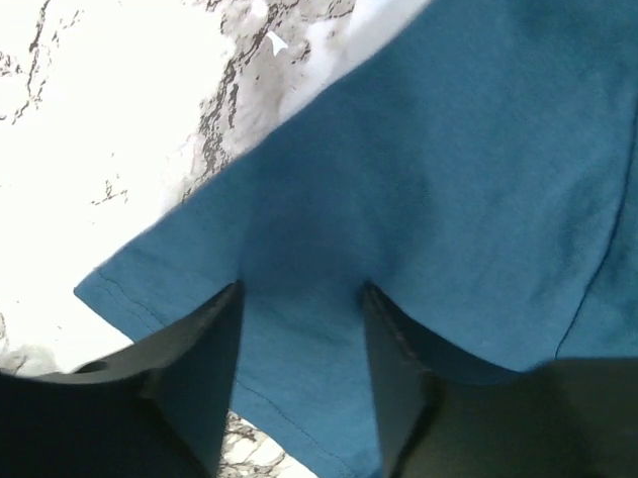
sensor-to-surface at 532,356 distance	5.9 inches
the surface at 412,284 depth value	5.4 inches
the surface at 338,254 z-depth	5.3 inches
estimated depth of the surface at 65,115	4.9 inches
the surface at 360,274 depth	5.5 inches
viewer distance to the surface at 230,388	4.8 inches
